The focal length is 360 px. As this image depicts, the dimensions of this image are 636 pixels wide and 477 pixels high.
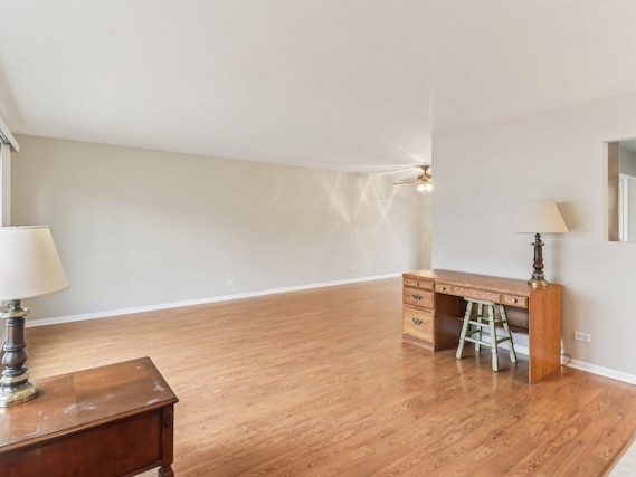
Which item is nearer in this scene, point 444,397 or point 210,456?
point 210,456

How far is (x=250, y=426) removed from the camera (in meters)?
2.36

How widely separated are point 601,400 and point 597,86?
2.46 m

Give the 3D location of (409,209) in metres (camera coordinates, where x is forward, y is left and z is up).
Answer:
(9.13, -2.31, 0.74)

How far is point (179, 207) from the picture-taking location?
566cm

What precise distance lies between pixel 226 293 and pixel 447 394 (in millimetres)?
4284

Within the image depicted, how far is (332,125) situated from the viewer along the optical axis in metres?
4.18

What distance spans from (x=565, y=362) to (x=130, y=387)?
3746mm

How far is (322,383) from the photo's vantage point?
300 cm

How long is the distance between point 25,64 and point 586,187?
472 cm

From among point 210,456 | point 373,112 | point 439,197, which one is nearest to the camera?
point 210,456

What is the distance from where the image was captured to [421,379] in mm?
3105

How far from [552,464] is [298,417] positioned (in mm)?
1501

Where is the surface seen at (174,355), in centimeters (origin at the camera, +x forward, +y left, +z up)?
(361, 148, -121)

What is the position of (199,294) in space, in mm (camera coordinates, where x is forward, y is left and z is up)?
(5913, 1996, -937)

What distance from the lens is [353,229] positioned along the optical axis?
8035 millimetres

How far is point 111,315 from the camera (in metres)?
5.07

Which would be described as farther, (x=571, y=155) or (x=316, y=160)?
(x=316, y=160)

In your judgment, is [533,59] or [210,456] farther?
[533,59]

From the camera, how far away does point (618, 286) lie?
10.5 ft

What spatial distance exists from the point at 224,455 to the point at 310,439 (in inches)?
20.6

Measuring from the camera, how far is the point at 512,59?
2511mm

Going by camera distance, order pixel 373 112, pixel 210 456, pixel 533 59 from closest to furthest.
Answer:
pixel 210 456 < pixel 533 59 < pixel 373 112
